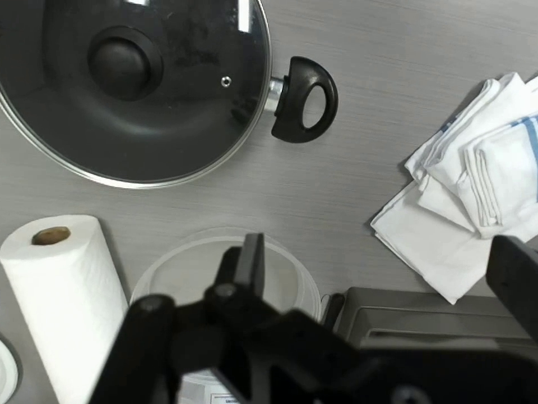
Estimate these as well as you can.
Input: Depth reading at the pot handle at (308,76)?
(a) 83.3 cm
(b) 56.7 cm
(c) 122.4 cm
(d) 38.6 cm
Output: d
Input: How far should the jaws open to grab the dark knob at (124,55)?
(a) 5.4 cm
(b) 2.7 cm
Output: a
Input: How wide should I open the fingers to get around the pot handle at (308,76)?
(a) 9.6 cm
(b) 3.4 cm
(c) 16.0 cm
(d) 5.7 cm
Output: d
